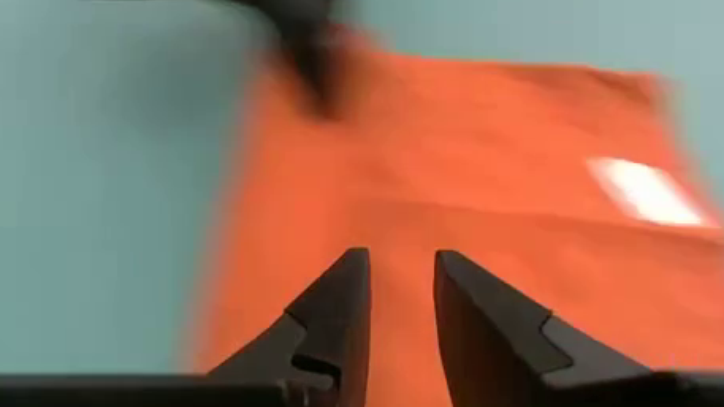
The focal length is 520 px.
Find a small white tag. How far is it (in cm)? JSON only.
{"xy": [642, 189], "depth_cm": 30.8}
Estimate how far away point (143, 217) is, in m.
0.235
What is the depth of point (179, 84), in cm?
28.9
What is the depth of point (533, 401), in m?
0.064
